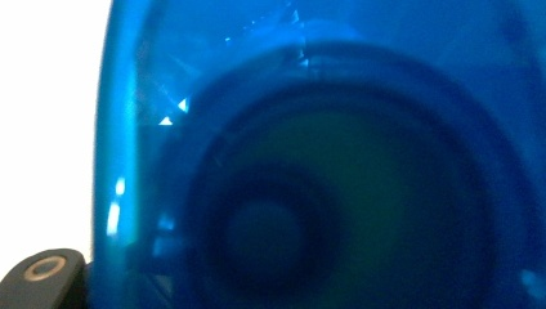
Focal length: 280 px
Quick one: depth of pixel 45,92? roughly 19.5 centimetres
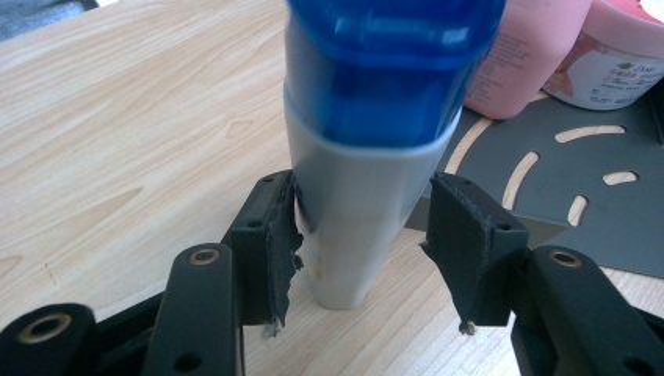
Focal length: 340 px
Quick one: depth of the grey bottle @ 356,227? roughly 9.4 centimetres
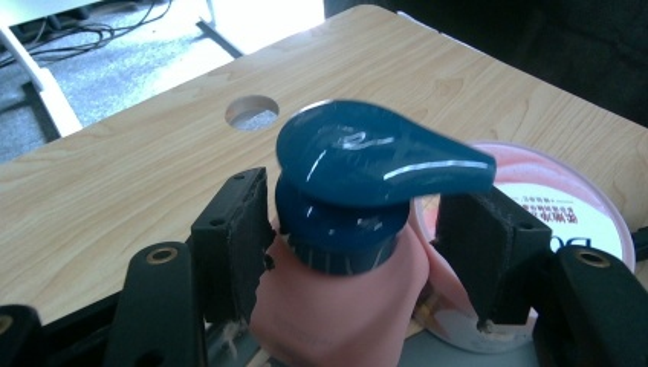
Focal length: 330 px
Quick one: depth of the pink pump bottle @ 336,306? roughly 11.4 centimetres
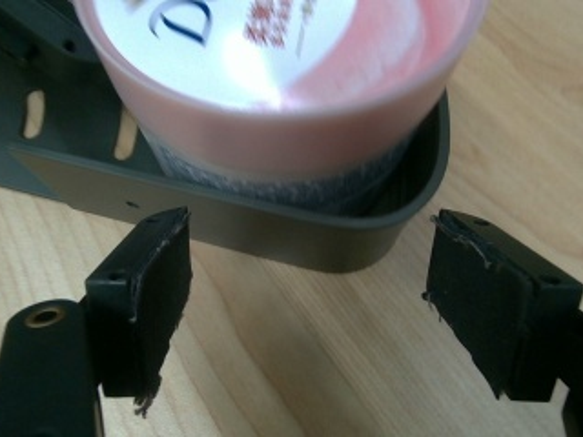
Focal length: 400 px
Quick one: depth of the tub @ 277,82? roughly 7.7 centimetres
